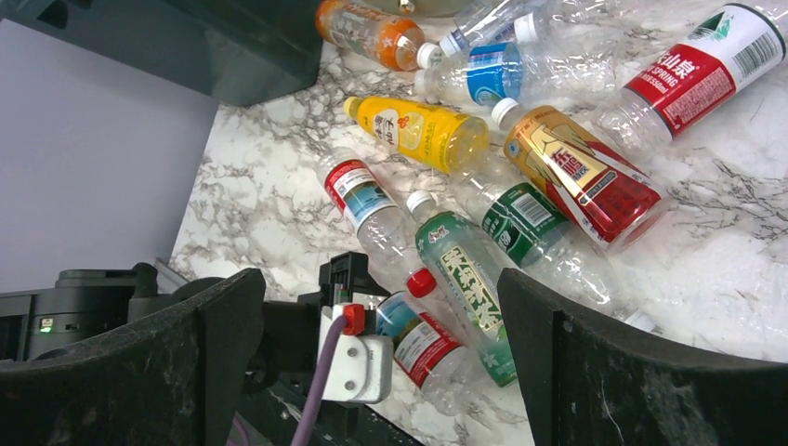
Suppose the arm on whichever side of the frame is closer handles the red label at (685, 84). Is that the right-side arm?
Answer: Yes.
Trading the positions of the yellow bottle at (436, 135) and the red label at (685, 84), which of them, the yellow bottle at (436, 135) or the red label at (685, 84), moves to the right?
Answer: The yellow bottle.
